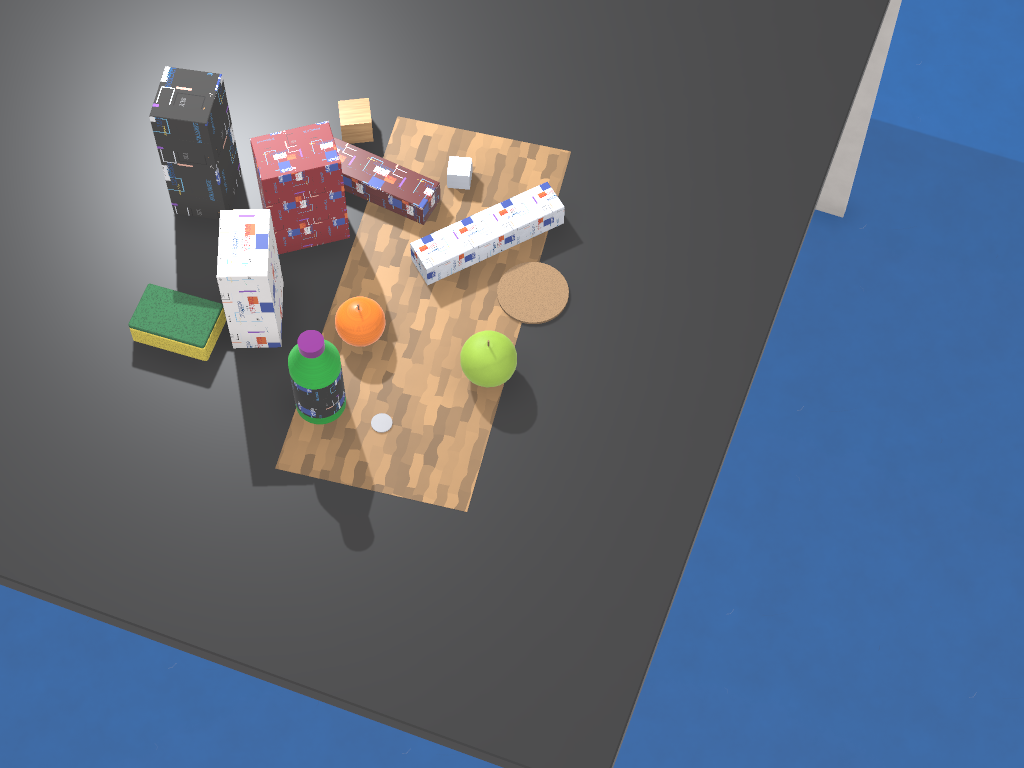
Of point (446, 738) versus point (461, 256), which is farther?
point (461, 256)

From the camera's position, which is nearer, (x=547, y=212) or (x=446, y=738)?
(x=446, y=738)

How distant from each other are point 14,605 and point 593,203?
107.1cm

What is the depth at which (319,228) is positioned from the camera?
7.852 ft

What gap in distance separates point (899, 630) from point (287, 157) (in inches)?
46.04

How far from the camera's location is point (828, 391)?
3031 mm

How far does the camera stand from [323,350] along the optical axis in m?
2.196

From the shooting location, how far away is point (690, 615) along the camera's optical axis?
2.844 metres

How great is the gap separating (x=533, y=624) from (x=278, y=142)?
645mm

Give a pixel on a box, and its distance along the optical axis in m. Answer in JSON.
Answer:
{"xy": [487, 233], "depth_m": 2.389}

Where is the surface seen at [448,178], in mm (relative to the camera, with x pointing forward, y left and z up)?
(2450, 80, 259)

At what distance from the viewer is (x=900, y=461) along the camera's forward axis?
2970 mm

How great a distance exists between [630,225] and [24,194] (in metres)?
0.766

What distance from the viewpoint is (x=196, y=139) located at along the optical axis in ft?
7.541

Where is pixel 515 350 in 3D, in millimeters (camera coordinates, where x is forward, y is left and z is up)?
(2301, -4, 40)

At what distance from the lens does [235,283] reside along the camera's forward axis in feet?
7.297

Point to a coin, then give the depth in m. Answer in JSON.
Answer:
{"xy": [381, 422], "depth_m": 2.297}

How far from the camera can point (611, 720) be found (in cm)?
211.8
